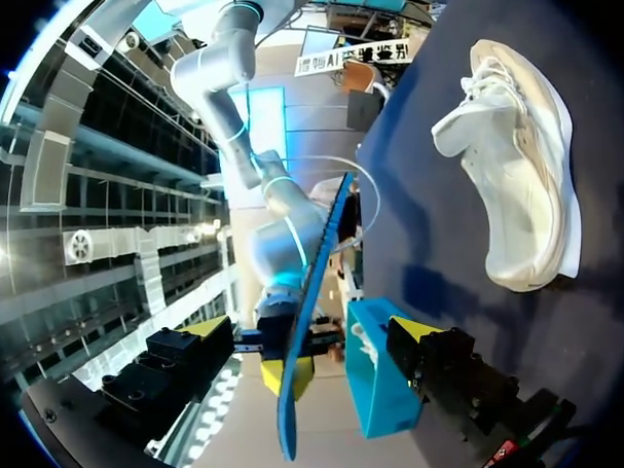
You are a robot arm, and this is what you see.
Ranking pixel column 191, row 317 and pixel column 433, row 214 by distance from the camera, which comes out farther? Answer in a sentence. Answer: Of pixel column 191, row 317 and pixel column 433, row 214, the one sitting further away is pixel column 191, row 317.
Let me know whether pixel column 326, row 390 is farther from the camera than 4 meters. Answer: no
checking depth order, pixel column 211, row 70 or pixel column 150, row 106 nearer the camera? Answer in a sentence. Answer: Pixel column 211, row 70 and pixel column 150, row 106 differ in depth, and the closer of them is pixel column 211, row 70.
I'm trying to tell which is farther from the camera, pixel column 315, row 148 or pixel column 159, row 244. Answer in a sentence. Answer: Of the two, pixel column 315, row 148 and pixel column 159, row 244, the farther is pixel column 159, row 244.
